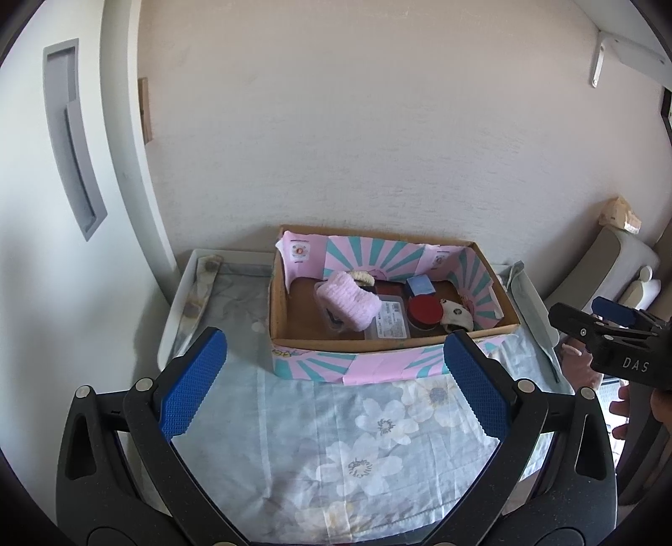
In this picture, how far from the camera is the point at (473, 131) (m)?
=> 0.272 m
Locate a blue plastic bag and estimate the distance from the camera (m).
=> I can't tell, because I don't see any blue plastic bag.
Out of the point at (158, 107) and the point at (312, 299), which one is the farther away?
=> the point at (312, 299)
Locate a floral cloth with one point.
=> (357, 454)
